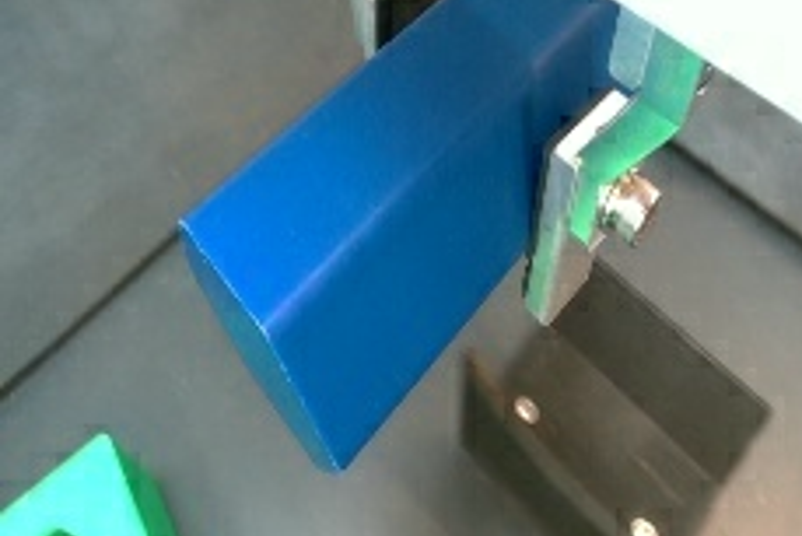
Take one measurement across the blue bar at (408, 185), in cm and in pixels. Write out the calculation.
Actual span ≈ 5.6 cm
Opposite edges: (315, 108), (509, 269)
Span in the image = √((509 − 315)² + (269 − 108)²) = 252 px
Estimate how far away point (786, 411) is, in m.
0.313
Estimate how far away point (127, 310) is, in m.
0.345
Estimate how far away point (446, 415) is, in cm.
31.5
